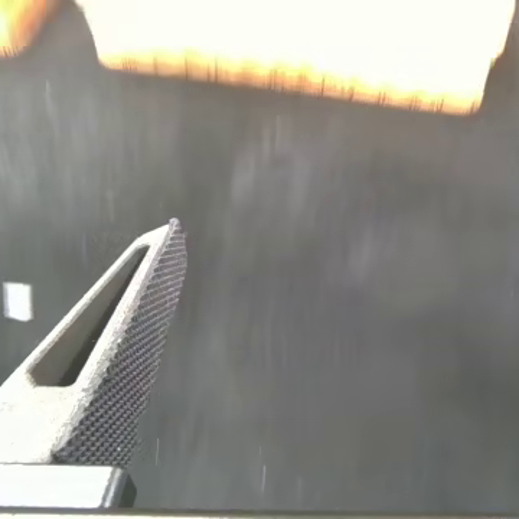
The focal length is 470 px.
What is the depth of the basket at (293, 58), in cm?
45.7
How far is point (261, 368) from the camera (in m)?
0.318
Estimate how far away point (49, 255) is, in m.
0.360
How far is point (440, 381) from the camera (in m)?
0.314
